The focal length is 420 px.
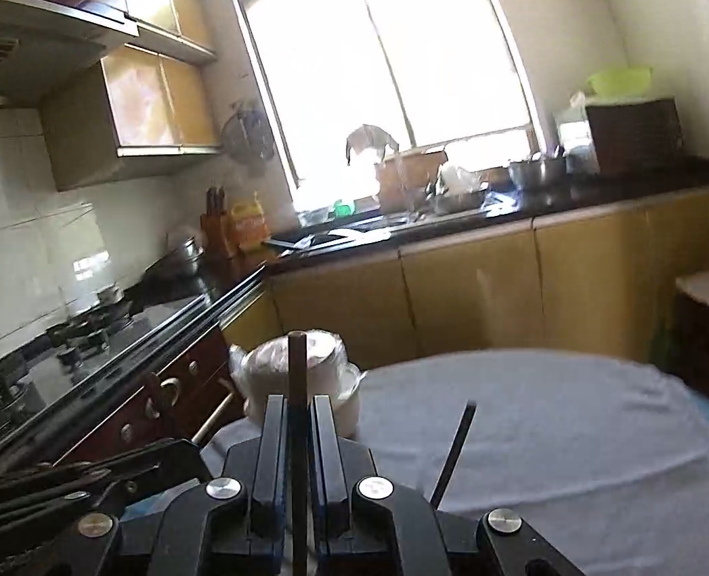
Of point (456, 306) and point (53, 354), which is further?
point (456, 306)

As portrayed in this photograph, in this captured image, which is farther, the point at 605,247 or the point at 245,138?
the point at 245,138

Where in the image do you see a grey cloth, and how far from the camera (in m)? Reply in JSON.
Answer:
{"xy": [556, 462], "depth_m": 0.445}

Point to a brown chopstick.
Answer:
(296, 367)

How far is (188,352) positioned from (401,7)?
66.59 inches

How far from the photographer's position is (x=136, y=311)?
3.283 feet

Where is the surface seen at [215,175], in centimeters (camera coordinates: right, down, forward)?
(-62.6, -52.2, 178.7)

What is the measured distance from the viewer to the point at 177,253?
1475 mm

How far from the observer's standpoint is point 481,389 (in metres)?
0.654

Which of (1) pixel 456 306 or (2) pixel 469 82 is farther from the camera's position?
(2) pixel 469 82

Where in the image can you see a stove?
[48,361]

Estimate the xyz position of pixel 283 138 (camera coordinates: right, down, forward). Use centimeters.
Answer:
(-30.7, -68.0, 178.3)

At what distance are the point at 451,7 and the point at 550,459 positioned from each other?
6.012 feet

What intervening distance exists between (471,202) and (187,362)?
106.4 centimetres

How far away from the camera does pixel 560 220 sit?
1.150m

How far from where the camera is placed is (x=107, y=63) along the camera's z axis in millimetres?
998

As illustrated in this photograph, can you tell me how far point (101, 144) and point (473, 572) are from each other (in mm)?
1360

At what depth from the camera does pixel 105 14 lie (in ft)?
2.496

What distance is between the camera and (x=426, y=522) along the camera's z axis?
6.9 cm

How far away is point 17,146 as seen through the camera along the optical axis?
943 mm
